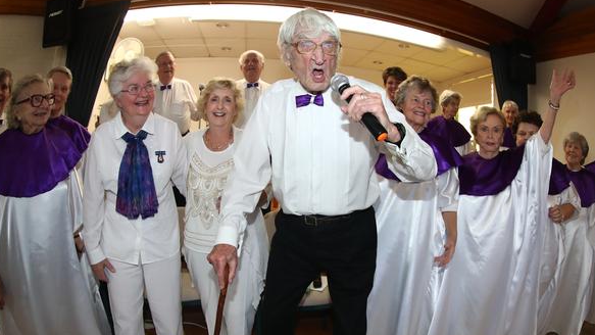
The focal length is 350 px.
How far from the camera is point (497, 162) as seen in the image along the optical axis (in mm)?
2388

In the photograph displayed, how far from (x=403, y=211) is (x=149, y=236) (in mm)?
1494

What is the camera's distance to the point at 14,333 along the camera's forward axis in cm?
212

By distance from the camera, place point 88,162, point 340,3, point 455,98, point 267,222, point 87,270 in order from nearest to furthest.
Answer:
1. point 88,162
2. point 87,270
3. point 267,222
4. point 455,98
5. point 340,3

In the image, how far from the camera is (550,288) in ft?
8.58

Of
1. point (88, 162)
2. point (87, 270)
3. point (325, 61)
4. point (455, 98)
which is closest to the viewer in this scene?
point (325, 61)

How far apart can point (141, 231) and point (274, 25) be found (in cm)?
505

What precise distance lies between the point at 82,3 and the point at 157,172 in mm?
3633

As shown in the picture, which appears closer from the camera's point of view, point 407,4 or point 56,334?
point 56,334

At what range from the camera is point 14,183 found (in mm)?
2006

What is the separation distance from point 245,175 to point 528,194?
205cm

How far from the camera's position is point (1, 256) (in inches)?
81.2

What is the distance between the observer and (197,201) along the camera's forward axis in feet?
6.32

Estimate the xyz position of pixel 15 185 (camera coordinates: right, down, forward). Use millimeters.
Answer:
(-1585, 101, 2004)

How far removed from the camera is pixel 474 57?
768cm

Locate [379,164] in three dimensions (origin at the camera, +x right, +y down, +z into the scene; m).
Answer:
(0.50, -0.02, 2.14)

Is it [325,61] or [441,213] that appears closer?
[325,61]

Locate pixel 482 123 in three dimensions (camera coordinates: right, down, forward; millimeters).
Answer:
(1280, -307, 2395)

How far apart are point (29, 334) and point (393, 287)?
2.22 meters

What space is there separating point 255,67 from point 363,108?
11.1 ft

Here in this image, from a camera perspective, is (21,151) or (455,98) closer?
(21,151)

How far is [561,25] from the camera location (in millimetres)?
5635

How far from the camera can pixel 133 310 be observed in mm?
1815
